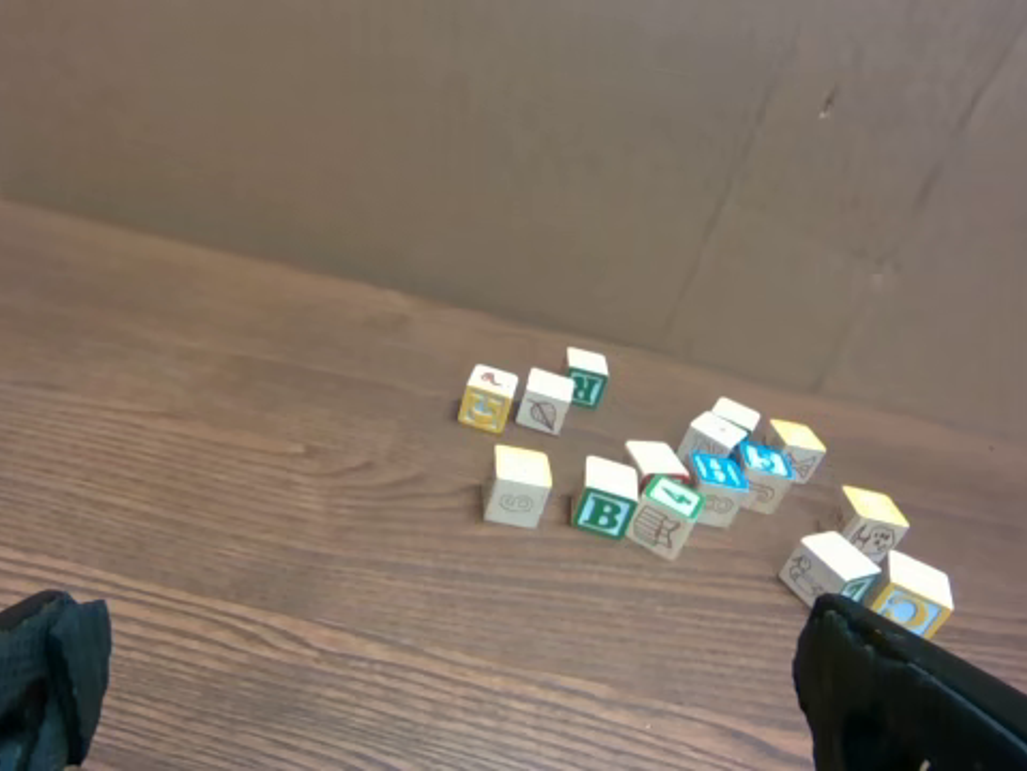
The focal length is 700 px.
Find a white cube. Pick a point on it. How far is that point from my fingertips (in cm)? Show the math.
Where the fingertips would meet: pixel (420, 634), depth ≈ 9.5 cm
White cube: pixel (831, 568), depth ≈ 36.0 cm
Ahead = object depth − fingertip depth = 36.0 − 9.5 = 26.5 cm
Right of the fingertips ≈ 21.2 cm
Down from the fingertips ≈ 6.0 cm
Total distance = √(ahead² + right² + down²) = √(26.5² + 21.2² + 6.0²) = 34.5 cm
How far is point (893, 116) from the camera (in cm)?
51.7
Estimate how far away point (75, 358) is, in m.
0.432
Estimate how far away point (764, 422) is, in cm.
55.1
